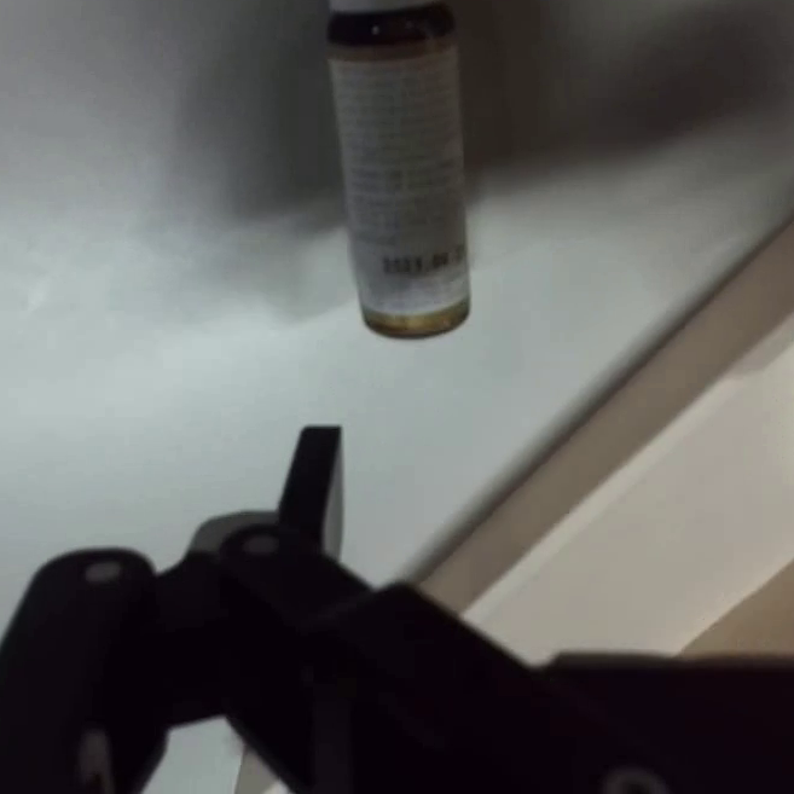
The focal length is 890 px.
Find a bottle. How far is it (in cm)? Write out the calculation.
Position in the image: (411, 288)
Endpoints: (339, 133), (461, 124)
Apparent span = √((461 - 339)² + (133 - 124)²) = 122 px
Real span ≈ 2.3 cm
Depth = focal length · real span / apparent span = 890 · 2.3 / 122 = 16.8 cm
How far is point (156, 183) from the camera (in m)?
0.183
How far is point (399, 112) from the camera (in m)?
0.159
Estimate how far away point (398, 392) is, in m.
0.216
